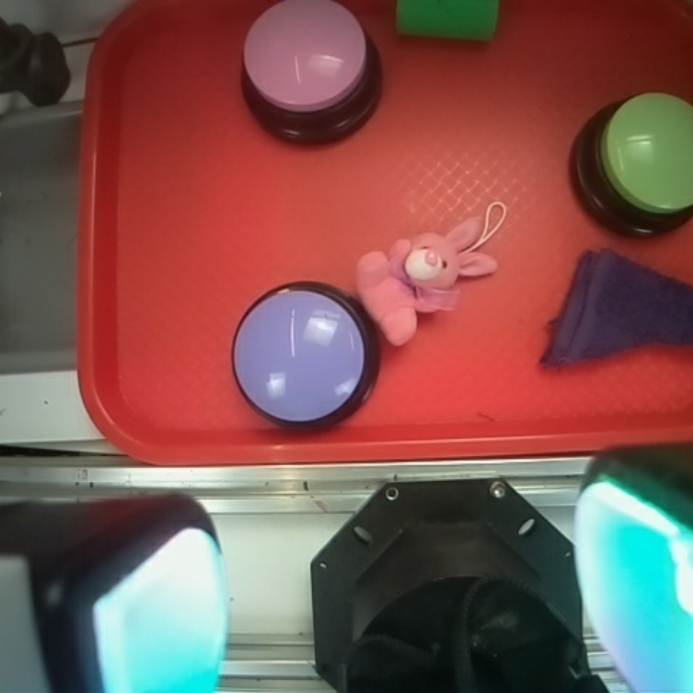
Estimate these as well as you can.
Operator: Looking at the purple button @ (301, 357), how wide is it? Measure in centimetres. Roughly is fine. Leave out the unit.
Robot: 9
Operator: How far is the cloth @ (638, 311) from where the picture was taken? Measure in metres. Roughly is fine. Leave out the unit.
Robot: 0.28
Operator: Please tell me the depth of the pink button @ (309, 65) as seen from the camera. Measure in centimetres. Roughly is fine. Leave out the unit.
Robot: 28
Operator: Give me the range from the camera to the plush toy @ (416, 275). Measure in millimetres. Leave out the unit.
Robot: 268
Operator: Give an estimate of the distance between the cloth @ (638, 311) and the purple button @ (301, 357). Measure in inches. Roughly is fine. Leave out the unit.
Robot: 8
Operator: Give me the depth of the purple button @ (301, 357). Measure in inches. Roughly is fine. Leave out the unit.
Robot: 11
